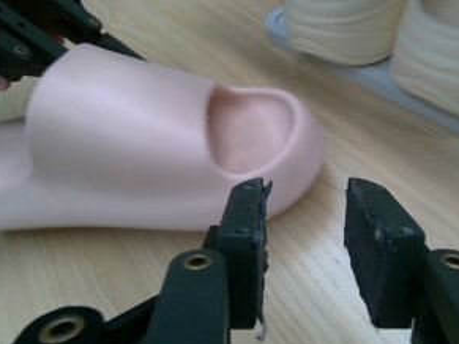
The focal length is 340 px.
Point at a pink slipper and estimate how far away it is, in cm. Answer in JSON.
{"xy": [131, 149], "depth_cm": 16.5}
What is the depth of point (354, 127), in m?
0.225
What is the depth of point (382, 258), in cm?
7.6
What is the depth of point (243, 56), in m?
0.293
